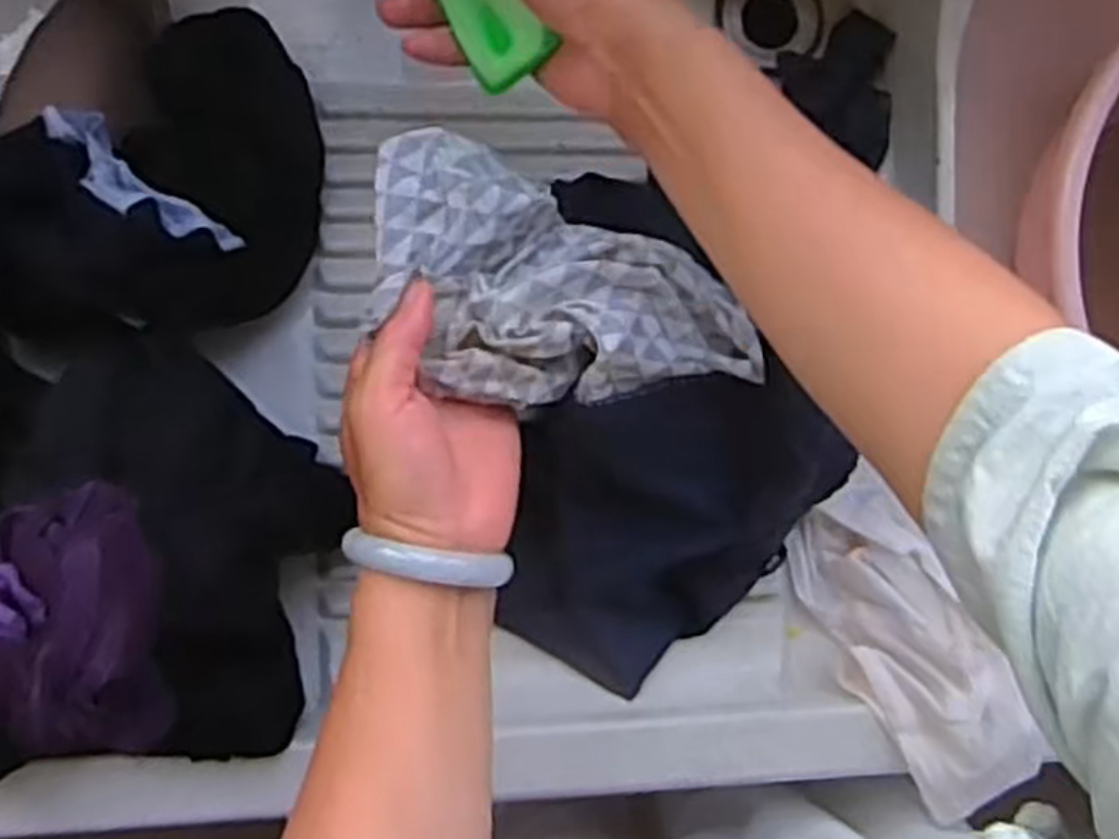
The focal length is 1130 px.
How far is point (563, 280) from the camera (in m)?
0.470
